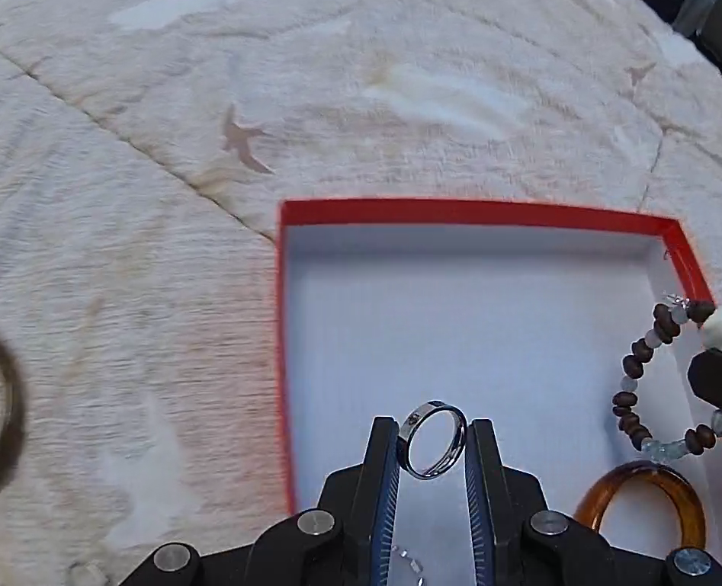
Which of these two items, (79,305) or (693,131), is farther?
(693,131)

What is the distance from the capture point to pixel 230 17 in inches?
12.79

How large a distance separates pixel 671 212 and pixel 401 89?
0.636ft

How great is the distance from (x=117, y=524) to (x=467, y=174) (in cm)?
24.0

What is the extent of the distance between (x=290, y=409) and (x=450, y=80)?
0.235 m

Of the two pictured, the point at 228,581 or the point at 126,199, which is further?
the point at 126,199

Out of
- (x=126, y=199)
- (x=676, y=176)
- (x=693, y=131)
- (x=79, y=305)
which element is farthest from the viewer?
(x=693, y=131)

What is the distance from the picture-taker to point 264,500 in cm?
15.9

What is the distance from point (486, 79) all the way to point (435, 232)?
0.162 metres

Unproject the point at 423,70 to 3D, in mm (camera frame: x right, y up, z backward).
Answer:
(38, 151, -291)

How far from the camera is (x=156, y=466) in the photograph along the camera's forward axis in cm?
15.9

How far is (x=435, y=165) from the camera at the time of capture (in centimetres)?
25.1

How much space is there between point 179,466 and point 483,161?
0.721ft

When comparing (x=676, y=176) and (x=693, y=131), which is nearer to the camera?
(x=676, y=176)

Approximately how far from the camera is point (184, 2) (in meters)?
0.337

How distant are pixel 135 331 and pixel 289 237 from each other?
7.8cm

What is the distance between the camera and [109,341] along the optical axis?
0.592 feet

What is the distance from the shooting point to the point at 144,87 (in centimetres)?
26.8

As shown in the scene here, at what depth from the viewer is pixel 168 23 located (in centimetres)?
31.7

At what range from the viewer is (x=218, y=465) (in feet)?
0.533

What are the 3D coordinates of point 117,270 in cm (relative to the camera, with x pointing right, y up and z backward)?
(-11.4, 1.1, -19.7)

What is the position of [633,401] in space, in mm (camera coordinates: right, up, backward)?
(116, -46, -174)

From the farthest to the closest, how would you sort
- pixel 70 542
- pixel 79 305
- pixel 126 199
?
1. pixel 126 199
2. pixel 79 305
3. pixel 70 542
